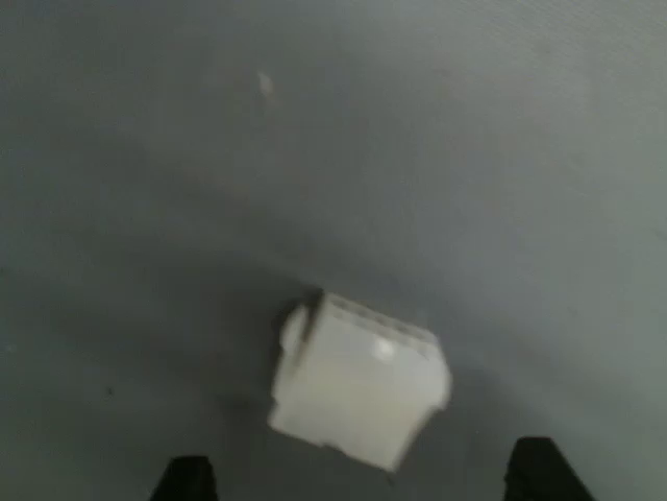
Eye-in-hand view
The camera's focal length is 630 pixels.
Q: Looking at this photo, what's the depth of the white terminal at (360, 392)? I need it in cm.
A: 11.5 cm.
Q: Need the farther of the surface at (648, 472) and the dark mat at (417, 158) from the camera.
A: The surface at (648, 472), it's more distant.
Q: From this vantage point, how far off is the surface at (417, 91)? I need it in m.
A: That's 0.105 m.
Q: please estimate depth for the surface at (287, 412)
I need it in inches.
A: Estimated at 4.6 in.
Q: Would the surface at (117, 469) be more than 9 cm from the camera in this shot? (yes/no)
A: yes
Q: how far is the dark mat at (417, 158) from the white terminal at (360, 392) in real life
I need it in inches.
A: Around 1.7 in.
